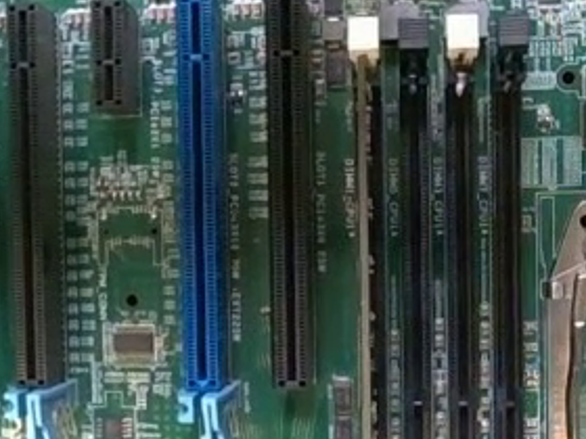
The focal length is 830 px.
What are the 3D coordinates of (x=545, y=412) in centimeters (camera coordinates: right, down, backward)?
(5.8, 4.4, -18.5)

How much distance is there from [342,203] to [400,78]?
1.27 inches

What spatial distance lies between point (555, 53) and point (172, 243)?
9.9 cm

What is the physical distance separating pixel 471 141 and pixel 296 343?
0.061 m

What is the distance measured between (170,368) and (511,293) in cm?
8.2

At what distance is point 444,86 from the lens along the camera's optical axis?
183 mm

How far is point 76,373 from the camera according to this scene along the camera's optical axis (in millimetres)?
201

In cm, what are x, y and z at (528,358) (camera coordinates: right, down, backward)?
(5.4, 3.2, -18.6)

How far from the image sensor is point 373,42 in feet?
0.572

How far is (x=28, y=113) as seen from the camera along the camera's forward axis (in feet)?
0.643

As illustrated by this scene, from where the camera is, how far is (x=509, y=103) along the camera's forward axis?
0.601ft

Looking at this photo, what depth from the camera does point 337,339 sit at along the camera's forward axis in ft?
0.632

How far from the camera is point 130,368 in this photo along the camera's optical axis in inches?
7.84

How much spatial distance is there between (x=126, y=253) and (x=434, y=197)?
0.245 ft

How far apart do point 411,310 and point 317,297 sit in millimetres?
22

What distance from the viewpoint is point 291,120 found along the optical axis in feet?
0.620

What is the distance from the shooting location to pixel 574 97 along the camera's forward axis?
18.7 cm

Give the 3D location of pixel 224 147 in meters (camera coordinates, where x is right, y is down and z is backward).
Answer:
(-0.016, -0.017, -0.196)
